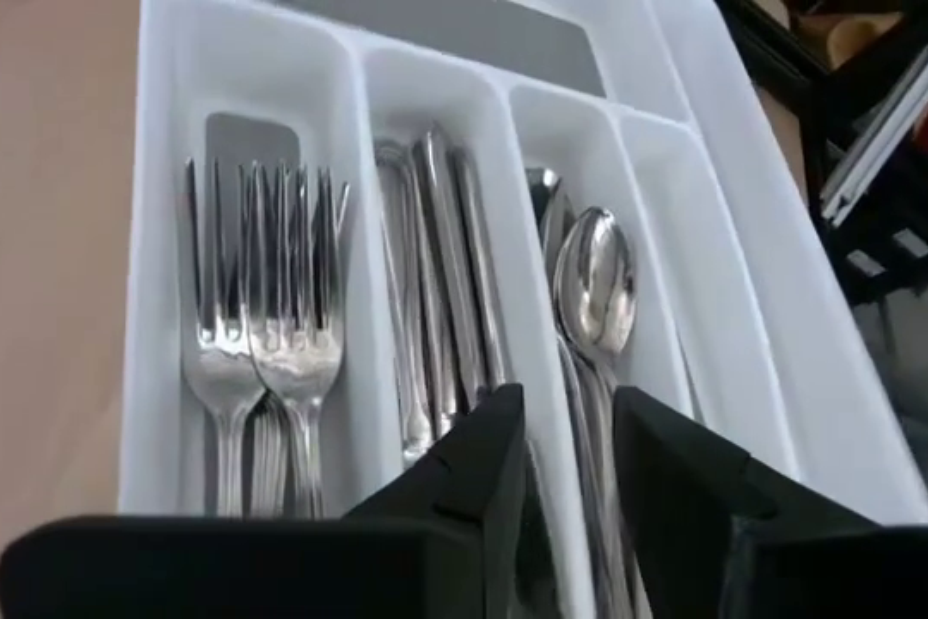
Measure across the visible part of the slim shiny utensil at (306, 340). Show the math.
Actual span ≈ 2.6 cm
Opposite edges: (251, 340), (342, 340)
Apparent span = 342 - 251 = 91 px
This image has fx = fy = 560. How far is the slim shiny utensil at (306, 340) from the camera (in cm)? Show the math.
Depth = focal length * actual span / apparent span = 560 * 2.6 / 91 = 16.0 cm
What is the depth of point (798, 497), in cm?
6.2
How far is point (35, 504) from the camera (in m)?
0.143
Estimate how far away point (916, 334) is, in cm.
197.4
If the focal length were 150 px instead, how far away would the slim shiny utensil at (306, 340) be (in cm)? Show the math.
Depth = focal length * actual span / apparent span = 150 * 2.6 / 91 = 4.3 cm
